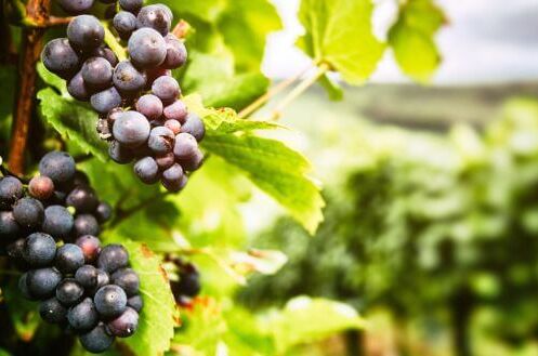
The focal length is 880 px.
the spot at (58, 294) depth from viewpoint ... 33 centimeters
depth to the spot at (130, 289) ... 34 centimeters
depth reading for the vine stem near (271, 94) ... 42 centimeters
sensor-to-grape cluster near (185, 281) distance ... 43 centimeters
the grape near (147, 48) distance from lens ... 32 centimeters
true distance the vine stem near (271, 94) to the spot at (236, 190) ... 13 centimeters
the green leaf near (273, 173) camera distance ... 40 centimeters
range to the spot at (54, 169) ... 35 centimeters
